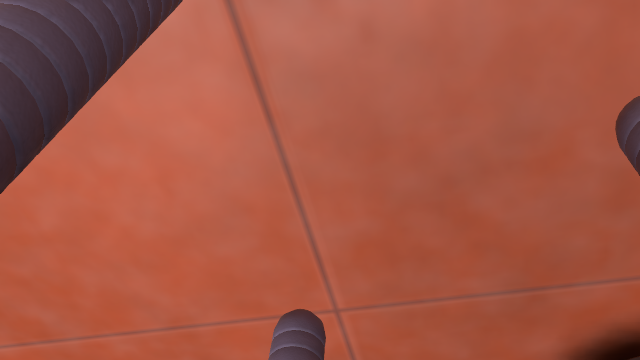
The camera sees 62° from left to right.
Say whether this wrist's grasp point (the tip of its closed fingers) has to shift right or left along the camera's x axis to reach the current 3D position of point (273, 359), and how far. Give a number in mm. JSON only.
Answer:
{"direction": "left", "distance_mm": 26}

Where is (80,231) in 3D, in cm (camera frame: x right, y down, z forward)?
(-23.2, 5.0, 51.9)

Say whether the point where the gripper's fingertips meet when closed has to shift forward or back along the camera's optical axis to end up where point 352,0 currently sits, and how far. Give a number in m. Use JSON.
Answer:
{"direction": "forward", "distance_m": 0.228}

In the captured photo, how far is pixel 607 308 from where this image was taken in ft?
1.707

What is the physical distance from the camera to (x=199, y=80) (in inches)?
16.29

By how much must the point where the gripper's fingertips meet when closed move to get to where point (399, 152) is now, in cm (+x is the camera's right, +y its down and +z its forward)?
(5.3, -1.6, 29.6)

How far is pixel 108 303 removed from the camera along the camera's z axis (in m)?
0.578

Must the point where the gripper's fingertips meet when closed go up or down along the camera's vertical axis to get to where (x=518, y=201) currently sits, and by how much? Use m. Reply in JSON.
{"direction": "down", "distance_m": 0.024}

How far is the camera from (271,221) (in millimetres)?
491

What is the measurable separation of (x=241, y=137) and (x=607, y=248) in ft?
1.105

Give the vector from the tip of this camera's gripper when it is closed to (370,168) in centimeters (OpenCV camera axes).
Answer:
(3.0, -0.4, 30.8)

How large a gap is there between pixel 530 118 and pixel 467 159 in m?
0.057

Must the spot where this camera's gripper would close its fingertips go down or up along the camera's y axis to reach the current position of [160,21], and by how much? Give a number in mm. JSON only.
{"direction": "up", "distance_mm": 23}

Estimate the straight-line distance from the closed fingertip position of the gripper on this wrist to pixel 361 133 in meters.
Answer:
0.291

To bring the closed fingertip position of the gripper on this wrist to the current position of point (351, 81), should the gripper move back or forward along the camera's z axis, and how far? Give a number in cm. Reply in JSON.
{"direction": "forward", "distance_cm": 26.3}

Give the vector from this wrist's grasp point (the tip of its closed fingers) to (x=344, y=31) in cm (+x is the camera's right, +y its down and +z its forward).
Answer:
(0.6, -10.0, 24.1)

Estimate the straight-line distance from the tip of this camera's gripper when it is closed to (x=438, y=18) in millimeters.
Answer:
263

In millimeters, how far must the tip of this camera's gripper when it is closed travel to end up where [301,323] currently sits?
59

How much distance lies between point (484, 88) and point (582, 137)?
0.295 ft

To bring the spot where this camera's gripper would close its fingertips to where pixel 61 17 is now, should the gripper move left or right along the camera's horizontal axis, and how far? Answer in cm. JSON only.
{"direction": "left", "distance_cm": 4.5}
